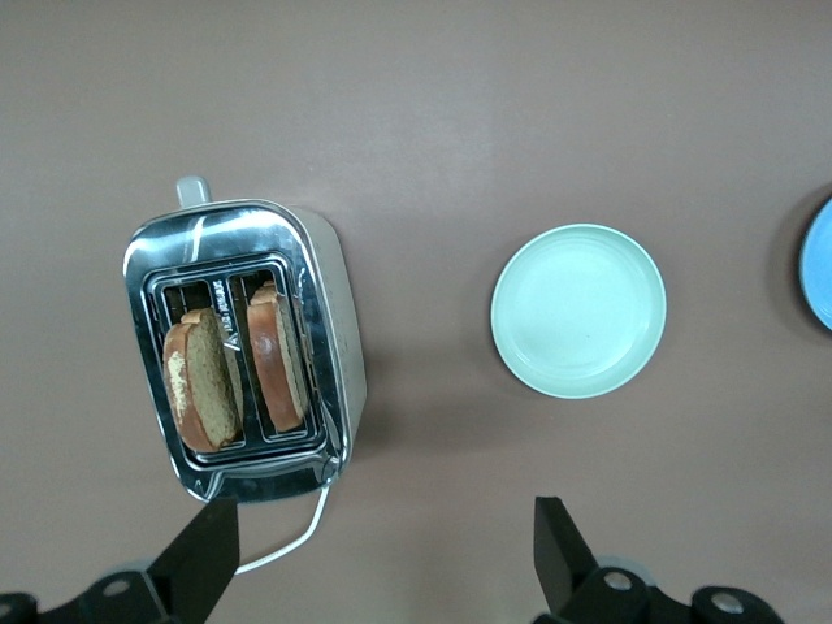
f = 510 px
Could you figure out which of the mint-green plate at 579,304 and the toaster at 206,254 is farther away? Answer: The mint-green plate.
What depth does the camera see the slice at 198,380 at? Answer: 36.8 centimetres.
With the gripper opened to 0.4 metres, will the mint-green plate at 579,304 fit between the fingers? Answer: Yes.
